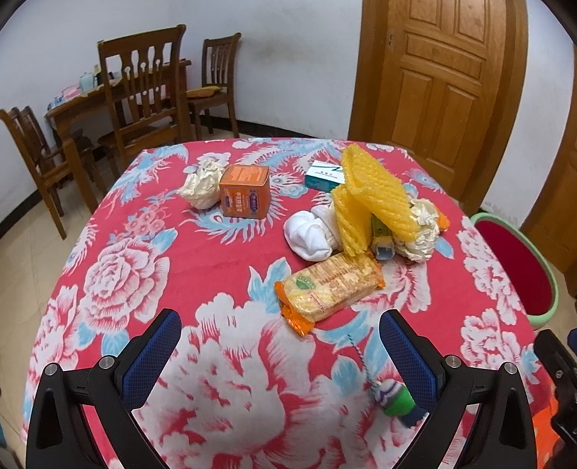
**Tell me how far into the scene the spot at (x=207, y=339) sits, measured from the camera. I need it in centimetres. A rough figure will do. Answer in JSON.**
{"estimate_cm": 16}

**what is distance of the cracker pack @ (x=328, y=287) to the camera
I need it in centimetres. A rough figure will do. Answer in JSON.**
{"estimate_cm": 18}

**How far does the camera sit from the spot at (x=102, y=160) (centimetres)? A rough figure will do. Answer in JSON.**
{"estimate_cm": 174}

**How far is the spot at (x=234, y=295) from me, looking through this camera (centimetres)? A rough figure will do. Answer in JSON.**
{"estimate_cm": 19}

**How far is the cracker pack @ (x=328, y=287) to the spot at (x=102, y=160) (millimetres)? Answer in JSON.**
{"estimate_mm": 2573}

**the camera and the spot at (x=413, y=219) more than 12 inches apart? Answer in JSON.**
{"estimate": false}

